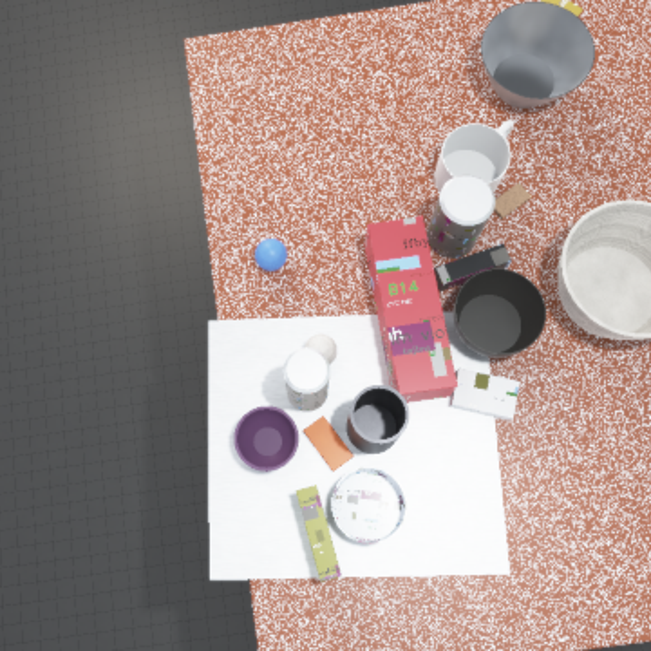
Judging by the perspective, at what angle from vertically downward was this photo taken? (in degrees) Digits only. 15
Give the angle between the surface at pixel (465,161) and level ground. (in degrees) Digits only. 0
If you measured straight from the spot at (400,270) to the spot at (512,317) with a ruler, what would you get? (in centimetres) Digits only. 17
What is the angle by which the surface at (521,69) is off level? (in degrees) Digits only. 0
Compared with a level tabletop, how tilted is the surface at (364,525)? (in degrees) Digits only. 0
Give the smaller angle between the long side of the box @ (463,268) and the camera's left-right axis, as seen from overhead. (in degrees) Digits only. 21
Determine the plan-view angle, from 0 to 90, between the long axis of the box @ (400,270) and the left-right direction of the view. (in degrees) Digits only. 81
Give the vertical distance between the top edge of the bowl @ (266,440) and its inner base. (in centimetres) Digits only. 3
